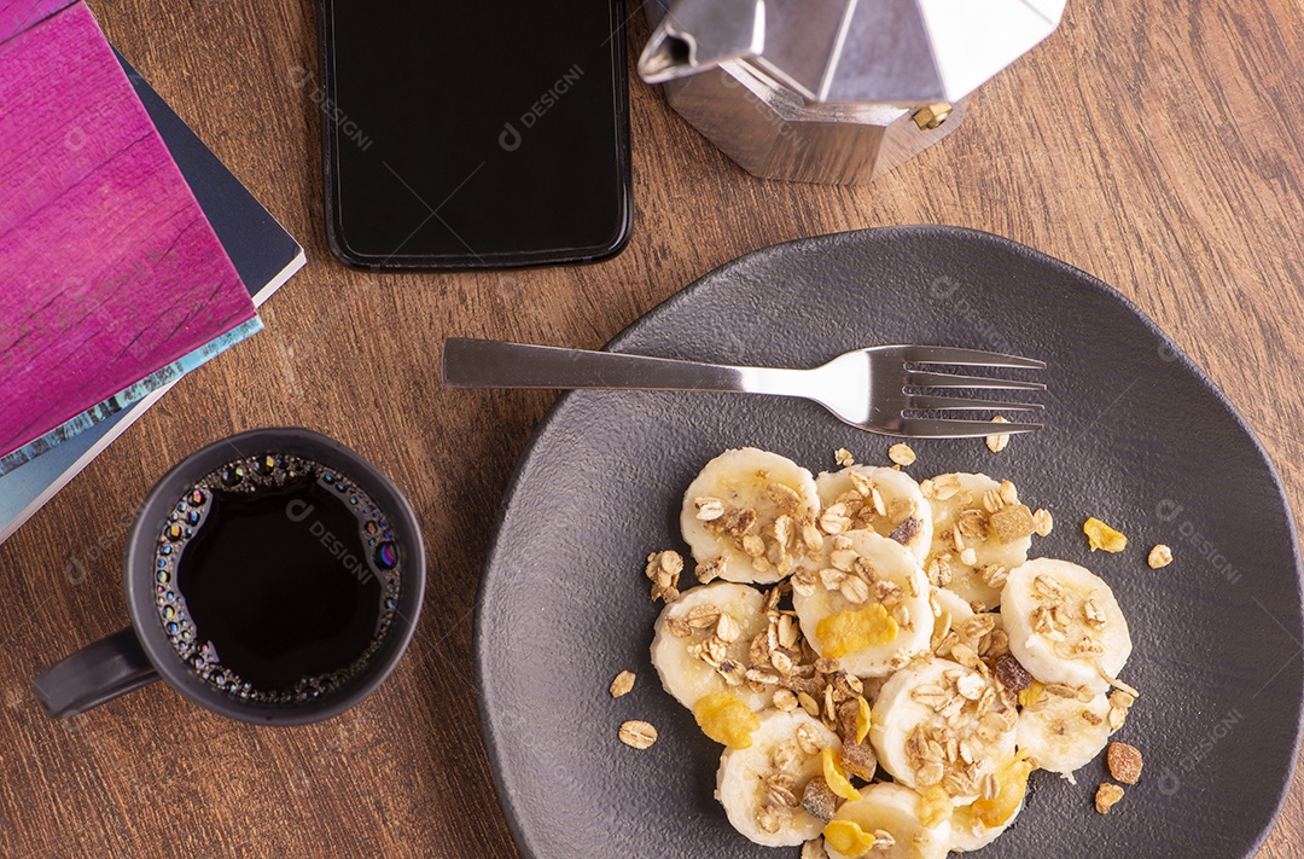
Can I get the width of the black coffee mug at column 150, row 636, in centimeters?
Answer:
roughly 6.5 cm
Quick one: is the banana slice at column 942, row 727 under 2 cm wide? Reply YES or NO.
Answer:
NO
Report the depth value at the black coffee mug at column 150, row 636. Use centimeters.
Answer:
roughly 35.9 cm
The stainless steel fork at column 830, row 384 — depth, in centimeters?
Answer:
roughly 40.6 cm
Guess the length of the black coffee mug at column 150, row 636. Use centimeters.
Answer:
roughly 9.6 cm
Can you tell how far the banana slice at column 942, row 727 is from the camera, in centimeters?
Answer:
roughly 38.8 cm
